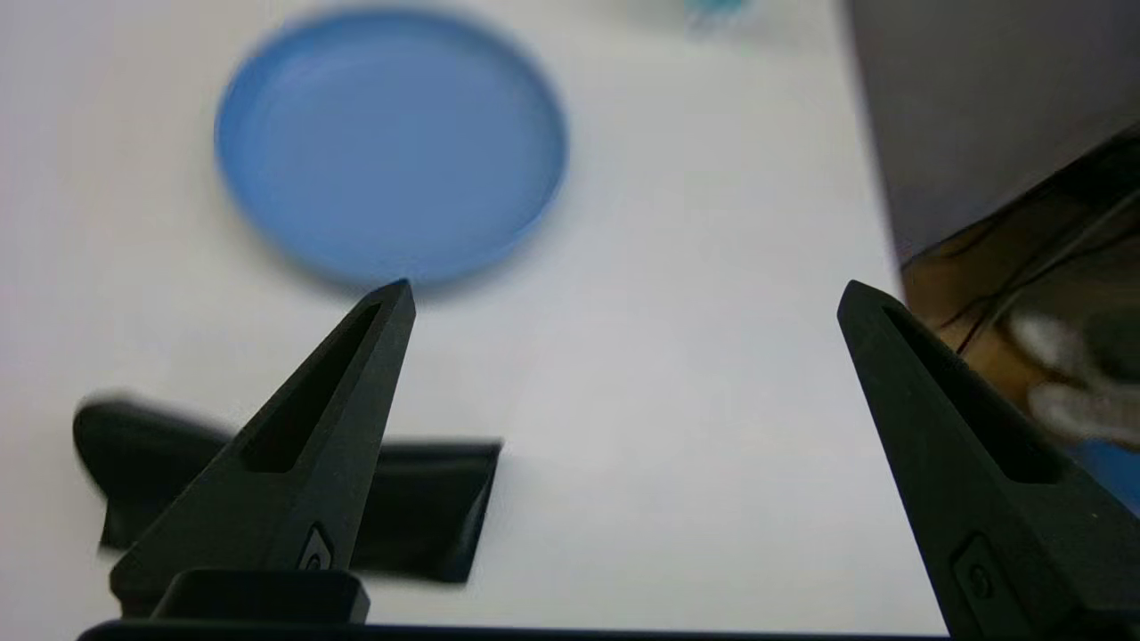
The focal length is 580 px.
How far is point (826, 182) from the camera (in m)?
0.43
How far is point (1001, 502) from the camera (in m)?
0.08
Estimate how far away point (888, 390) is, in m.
0.11
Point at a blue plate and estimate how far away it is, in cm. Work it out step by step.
Position in the image: (391, 142)
Opposite edges: (214, 143), (566, 151)
Apparent span = √((566 - 214)² + (151 - 143)²) = 352 px
Real span ≈ 20.4 cm
Distance from the camera = focal length × real span / apparent span = 580 × 20.4 / 352 = 33.6 cm
